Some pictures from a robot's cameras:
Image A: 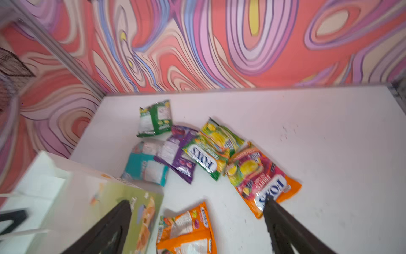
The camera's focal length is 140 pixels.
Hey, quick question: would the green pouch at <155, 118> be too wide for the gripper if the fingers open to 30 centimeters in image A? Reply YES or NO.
NO
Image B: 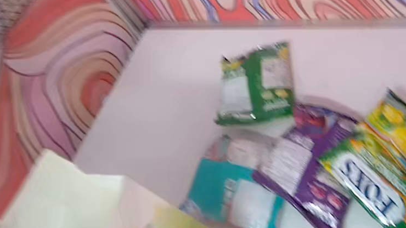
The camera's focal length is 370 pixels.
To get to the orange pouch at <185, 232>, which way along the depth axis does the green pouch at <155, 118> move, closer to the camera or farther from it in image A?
closer
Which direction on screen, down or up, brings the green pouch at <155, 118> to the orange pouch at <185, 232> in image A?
down
